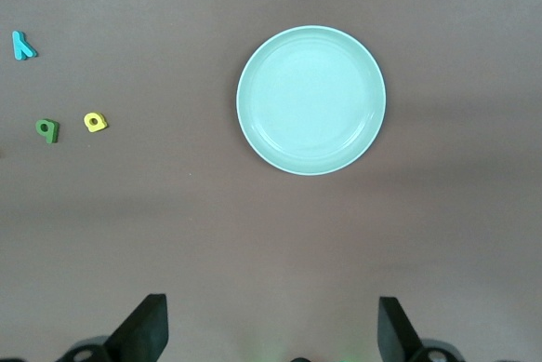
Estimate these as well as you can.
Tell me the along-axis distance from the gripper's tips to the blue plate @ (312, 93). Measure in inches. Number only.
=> 13.6
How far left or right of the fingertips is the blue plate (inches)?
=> right: 1.3
